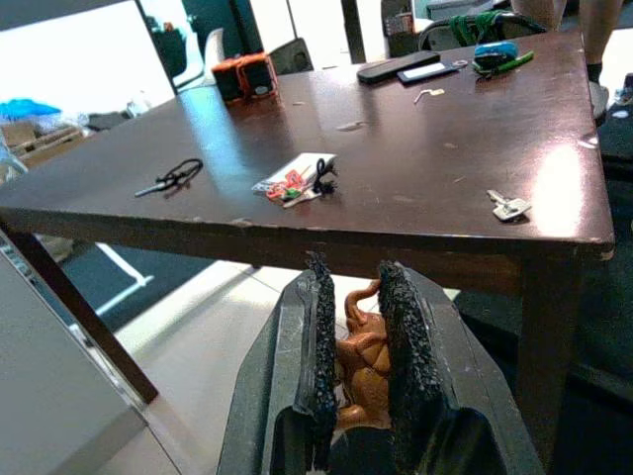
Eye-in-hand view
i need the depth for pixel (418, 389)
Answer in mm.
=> 70 millimetres
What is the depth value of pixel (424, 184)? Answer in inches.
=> 15.4 inches
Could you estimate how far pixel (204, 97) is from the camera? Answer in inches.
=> 42.6 inches
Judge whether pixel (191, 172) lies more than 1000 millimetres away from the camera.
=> nope
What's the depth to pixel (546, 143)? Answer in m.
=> 0.392 metres
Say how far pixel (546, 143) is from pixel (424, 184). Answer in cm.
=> 12.6 centimetres
